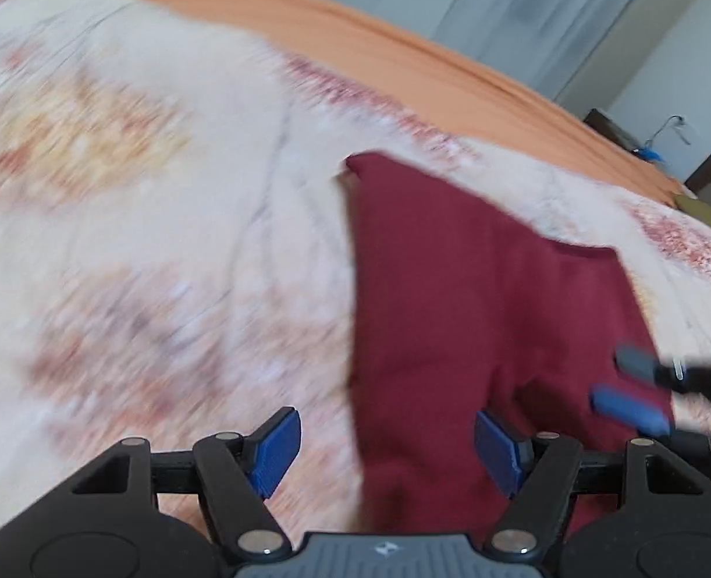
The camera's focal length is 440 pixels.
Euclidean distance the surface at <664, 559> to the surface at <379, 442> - 16.4 cm
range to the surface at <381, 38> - 90.4 cm
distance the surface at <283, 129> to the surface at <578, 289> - 26.8 cm
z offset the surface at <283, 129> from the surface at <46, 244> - 12.2 cm
